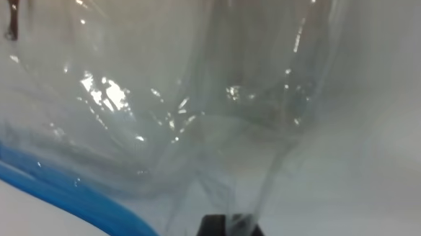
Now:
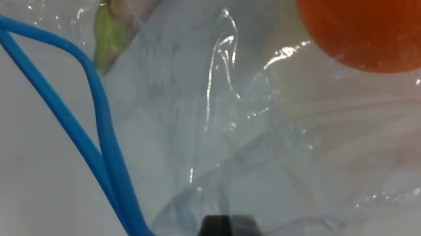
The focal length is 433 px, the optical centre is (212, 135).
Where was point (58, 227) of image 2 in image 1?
out of view
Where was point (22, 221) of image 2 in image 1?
out of view
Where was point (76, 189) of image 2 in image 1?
out of view
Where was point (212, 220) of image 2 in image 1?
on the gripper
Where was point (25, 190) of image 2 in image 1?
out of view
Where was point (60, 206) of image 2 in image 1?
out of view
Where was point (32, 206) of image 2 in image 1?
out of view
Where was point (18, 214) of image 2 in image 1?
out of view
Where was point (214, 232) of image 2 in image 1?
on the gripper
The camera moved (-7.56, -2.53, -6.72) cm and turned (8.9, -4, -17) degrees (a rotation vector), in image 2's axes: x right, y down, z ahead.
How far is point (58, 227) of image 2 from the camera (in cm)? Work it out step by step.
Match in image 1: out of view, so can't triangulate
Depth ≈ 35.9 cm
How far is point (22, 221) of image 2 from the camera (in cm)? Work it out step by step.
Match in image 1: out of view, so can't triangulate
Depth ≈ 38.5 cm
